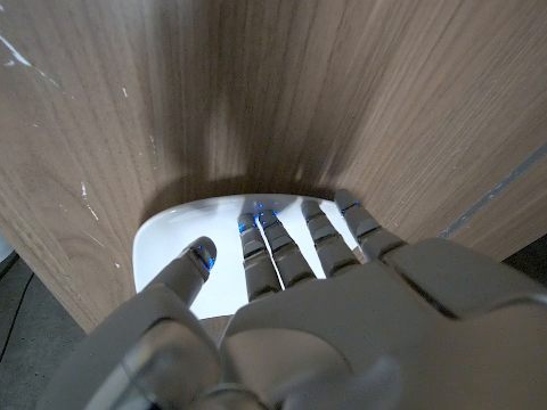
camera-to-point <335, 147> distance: 0.170 metres
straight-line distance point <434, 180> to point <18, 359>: 1.198 metres
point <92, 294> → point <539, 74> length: 0.370 metres
